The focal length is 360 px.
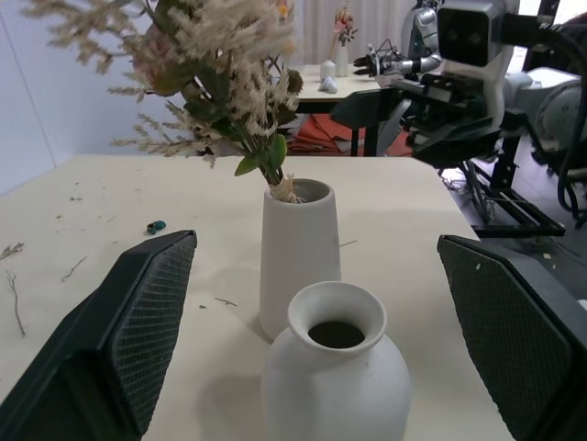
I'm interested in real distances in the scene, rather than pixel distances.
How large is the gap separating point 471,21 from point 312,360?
232 millimetres

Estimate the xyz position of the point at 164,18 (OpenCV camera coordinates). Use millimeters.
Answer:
(-63, -101, 178)

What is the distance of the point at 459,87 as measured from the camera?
0.872ft

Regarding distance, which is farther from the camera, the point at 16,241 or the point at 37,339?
the point at 16,241

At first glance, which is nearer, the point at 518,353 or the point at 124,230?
the point at 518,353

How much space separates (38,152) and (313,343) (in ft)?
2.334

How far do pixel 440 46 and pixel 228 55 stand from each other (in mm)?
162

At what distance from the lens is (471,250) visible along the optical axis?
8.6cm

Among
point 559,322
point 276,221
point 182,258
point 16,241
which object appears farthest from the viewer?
point 16,241

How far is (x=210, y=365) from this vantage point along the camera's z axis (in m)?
0.300

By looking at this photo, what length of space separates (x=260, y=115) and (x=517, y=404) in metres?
0.190

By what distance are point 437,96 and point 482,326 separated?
0.232 meters

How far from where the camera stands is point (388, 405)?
0.574 ft

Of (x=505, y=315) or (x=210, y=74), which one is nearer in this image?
(x=505, y=315)

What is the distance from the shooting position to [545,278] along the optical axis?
0.069m

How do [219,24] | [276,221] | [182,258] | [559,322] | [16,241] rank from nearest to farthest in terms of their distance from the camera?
1. [559,322]
2. [182,258]
3. [219,24]
4. [276,221]
5. [16,241]

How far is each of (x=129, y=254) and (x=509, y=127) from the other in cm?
31.5

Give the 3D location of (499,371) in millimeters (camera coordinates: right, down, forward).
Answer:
(43, 31, 74)

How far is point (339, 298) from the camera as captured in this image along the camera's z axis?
20.3 centimetres

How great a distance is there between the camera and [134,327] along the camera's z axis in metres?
0.065

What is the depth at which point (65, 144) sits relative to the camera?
2.362 ft

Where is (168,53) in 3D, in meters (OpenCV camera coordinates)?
(-0.065, -0.088, 0.187)

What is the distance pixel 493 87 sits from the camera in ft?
0.870
